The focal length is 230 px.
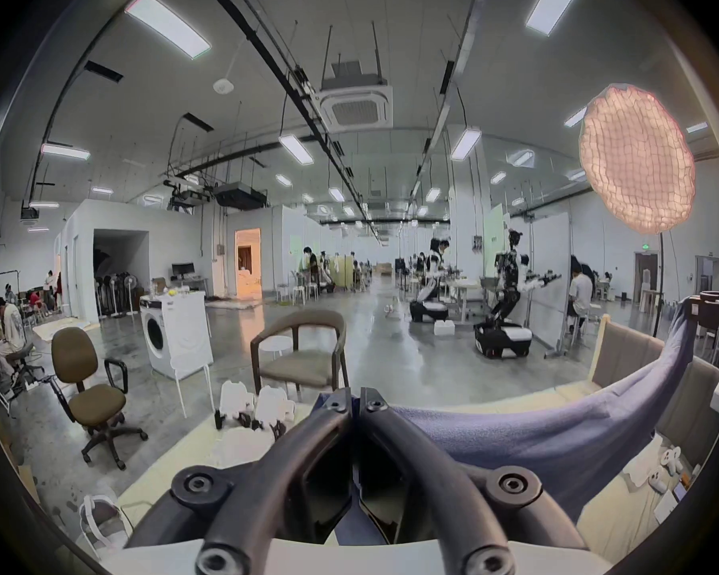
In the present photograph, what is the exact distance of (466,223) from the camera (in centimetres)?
550.5

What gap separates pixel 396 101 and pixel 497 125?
9.661ft

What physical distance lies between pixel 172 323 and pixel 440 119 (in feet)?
18.486

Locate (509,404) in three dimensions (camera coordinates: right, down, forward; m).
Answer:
(0.703, 0.539, 0.809)

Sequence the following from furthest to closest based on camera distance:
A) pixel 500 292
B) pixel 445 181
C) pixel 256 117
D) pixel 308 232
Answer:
pixel 308 232, pixel 445 181, pixel 256 117, pixel 500 292

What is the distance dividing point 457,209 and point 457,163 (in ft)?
4.605

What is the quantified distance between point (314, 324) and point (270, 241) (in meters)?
5.972

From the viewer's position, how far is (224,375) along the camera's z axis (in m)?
1.967

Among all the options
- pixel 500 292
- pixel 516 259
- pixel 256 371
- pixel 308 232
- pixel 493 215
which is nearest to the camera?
pixel 256 371

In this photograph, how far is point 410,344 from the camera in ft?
9.975

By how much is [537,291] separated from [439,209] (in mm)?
5672

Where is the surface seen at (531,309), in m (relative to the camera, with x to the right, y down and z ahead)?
(2.702, 0.327, 2.879)

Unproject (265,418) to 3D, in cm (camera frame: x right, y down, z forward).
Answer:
(-34.2, 48.0, 69.1)

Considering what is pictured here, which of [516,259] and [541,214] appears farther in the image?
[541,214]

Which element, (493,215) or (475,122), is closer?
(493,215)

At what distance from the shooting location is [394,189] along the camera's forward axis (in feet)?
25.920

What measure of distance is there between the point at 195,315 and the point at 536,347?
13.758 ft

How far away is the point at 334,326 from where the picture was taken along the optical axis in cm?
152.3

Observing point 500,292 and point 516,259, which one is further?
point 500,292

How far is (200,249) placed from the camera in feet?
20.821

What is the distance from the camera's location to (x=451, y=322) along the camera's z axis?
3.364 meters

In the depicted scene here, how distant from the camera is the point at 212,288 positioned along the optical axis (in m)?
6.305

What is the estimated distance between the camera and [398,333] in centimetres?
356.2
